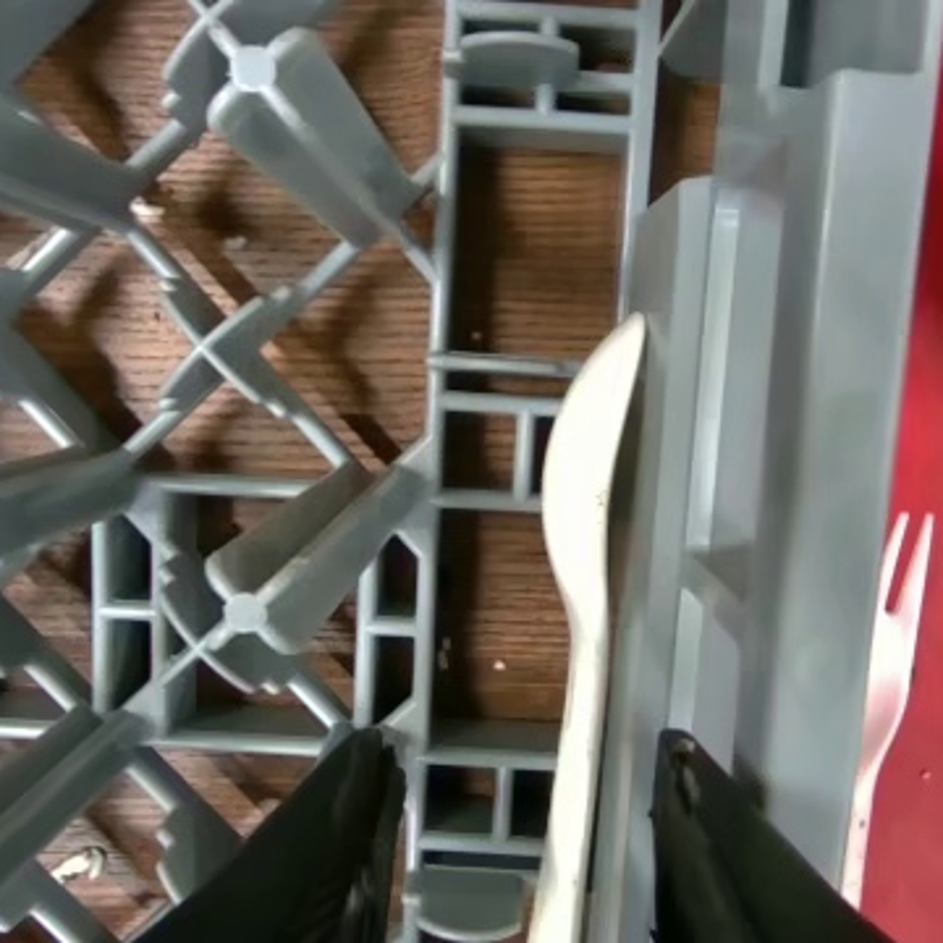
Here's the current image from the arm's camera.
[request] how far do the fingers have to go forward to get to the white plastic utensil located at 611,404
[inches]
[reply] 1.9 in ahead.
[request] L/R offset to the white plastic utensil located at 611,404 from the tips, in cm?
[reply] 1.3 cm to the right, roughly.
